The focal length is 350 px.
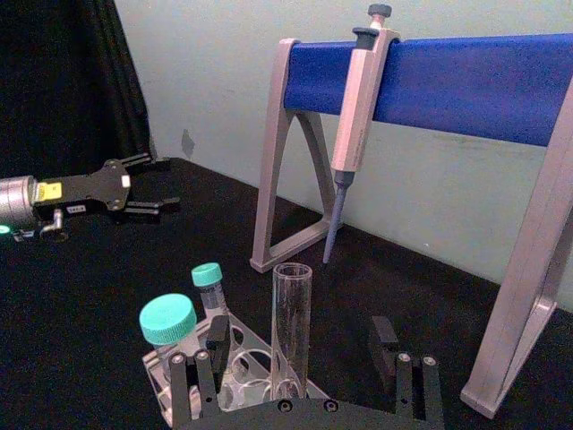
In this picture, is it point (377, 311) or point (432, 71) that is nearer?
point (432, 71)

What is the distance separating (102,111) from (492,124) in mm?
977

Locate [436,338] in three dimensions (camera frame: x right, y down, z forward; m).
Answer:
(0.152, 0.123, 0.350)

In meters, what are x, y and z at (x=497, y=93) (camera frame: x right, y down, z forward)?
(0.149, -0.085, 0.244)

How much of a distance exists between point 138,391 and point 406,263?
340 millimetres

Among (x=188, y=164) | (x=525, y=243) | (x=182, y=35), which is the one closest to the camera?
(x=525, y=243)

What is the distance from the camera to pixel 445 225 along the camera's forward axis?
445mm

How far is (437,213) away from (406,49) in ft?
0.75

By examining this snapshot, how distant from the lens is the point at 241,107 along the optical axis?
2.182 feet

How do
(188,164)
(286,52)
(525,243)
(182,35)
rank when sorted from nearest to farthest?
(525,243), (286,52), (182,35), (188,164)

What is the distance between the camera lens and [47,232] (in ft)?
1.21

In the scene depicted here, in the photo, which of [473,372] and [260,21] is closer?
[473,372]

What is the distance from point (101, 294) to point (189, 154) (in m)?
0.51

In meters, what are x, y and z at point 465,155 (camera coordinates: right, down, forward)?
(0.204, -0.068, 0.395)

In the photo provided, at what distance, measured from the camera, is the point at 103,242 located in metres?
0.57

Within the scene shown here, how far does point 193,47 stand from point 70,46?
15.33 inches

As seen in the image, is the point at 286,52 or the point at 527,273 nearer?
the point at 527,273

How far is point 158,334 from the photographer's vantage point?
0.707 ft

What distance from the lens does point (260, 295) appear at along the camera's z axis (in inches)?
16.87

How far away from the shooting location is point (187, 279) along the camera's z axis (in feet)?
1.53

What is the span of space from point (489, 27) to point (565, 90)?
0.517 ft

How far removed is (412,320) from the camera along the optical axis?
37.4cm

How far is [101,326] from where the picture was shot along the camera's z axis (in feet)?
1.30
